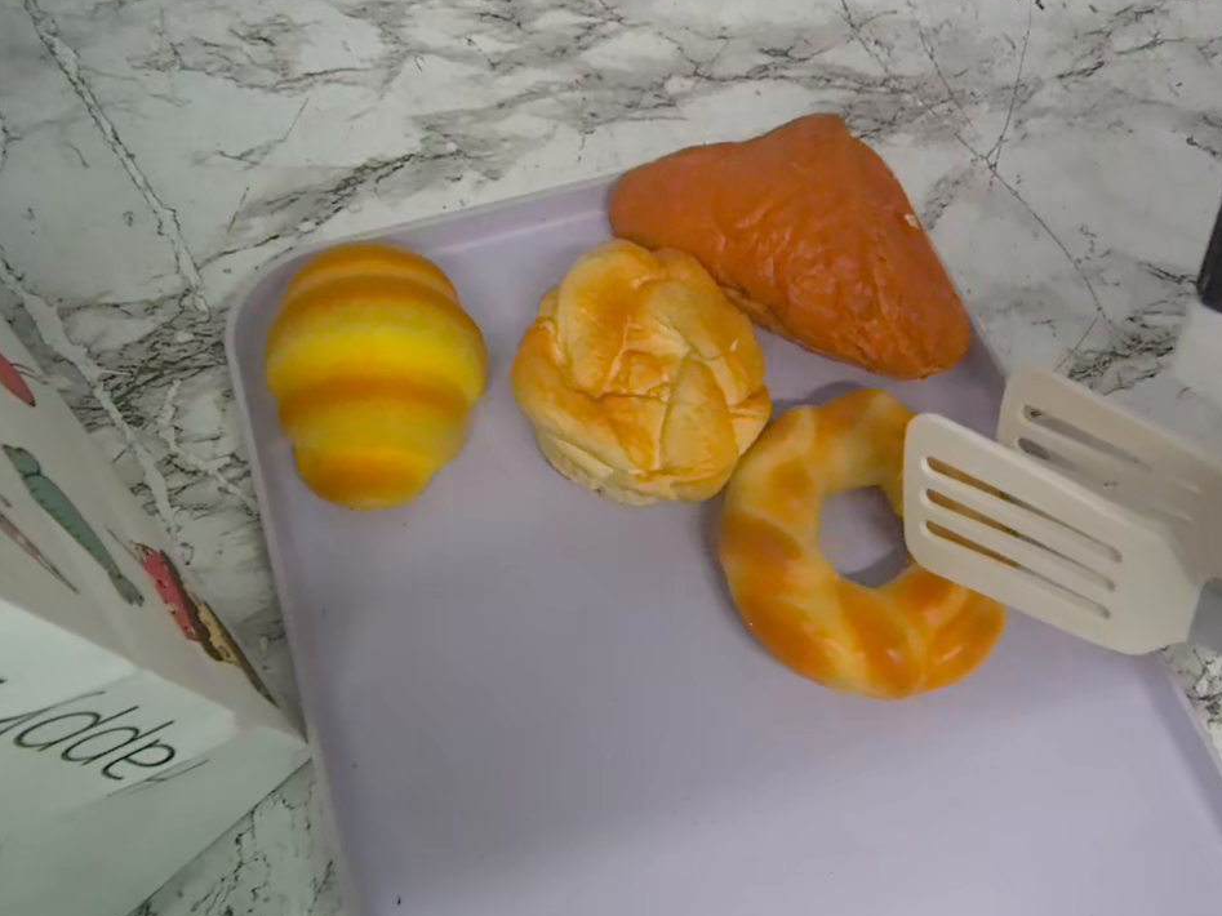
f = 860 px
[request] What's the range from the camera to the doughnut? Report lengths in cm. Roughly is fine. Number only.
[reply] 28
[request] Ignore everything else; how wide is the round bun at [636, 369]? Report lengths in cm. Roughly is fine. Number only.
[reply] 8
